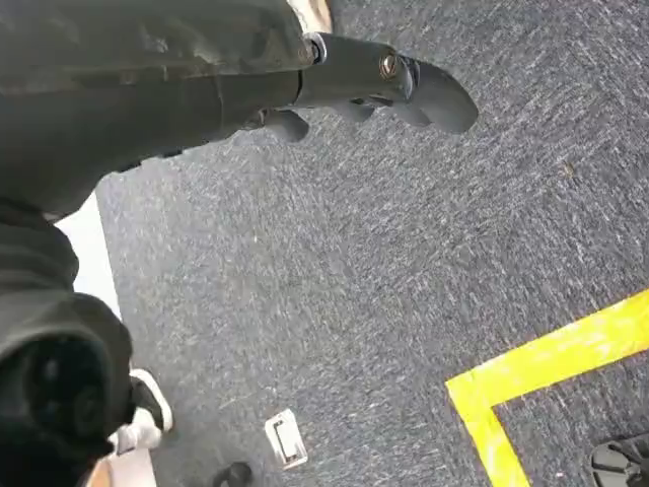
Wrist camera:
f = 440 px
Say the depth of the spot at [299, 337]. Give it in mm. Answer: Close to 967 millimetres.
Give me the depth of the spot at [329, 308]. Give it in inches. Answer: Maybe 35.0 inches.
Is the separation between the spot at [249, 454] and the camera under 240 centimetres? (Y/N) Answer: Y
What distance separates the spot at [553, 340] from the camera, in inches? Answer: Roughly 21.5 inches.
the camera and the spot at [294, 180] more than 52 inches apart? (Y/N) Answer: N
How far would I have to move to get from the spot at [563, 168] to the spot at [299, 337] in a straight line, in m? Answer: roughly 0.633 metres
